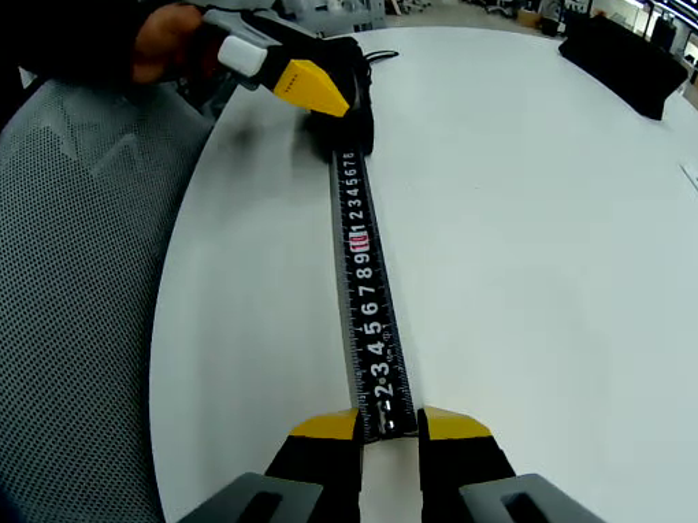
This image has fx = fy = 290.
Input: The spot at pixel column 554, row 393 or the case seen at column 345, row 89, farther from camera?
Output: case seen at column 345, row 89
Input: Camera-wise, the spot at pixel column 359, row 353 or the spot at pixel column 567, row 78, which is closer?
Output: spot at pixel column 359, row 353
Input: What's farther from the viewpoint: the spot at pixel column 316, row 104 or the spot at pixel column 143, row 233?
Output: spot at pixel column 143, row 233
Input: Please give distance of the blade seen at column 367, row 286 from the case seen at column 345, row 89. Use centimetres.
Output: 13.2
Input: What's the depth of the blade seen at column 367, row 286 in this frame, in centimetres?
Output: 14.4
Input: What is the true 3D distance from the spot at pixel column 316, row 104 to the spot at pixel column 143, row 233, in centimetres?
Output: 18.3
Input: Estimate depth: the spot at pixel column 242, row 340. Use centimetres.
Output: 15.6
